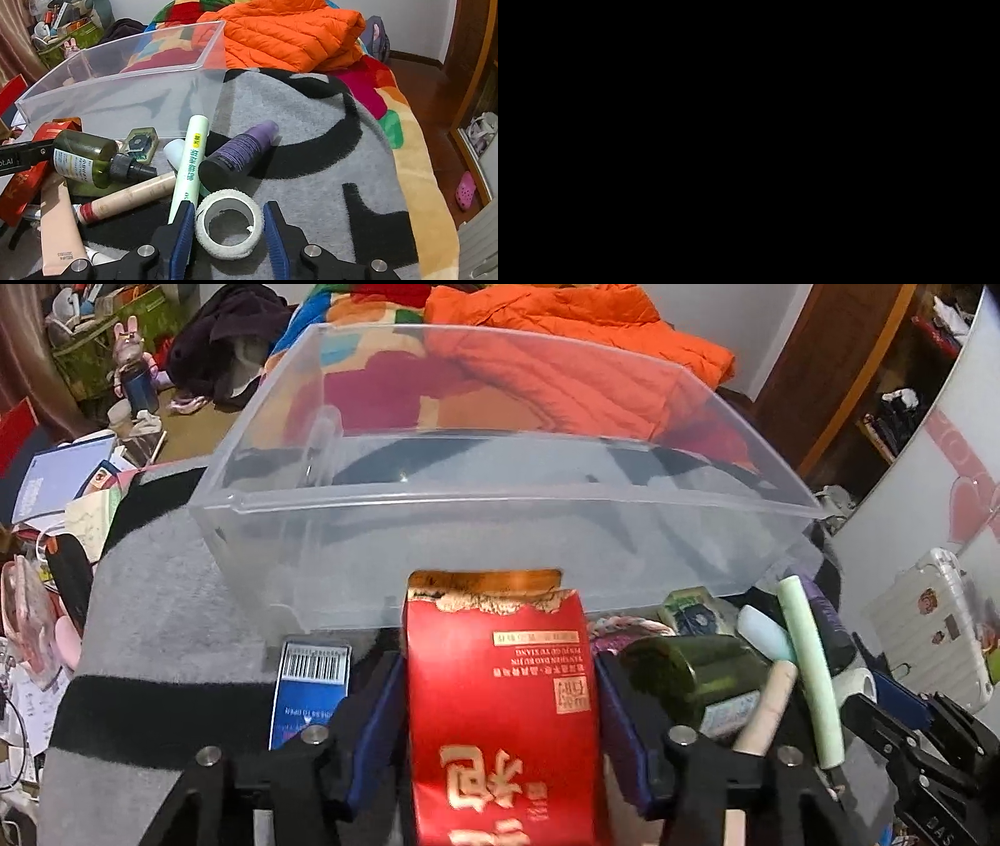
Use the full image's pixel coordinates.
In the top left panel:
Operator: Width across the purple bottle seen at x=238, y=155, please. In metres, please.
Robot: Around 0.025 metres, I'd say.
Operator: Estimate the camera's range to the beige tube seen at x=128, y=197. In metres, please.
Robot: It's about 0.148 metres away.
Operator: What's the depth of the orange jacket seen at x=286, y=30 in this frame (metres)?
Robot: Close to 0.444 metres.
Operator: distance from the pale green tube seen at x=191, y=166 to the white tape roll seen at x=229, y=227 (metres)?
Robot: I get 0.047 metres.
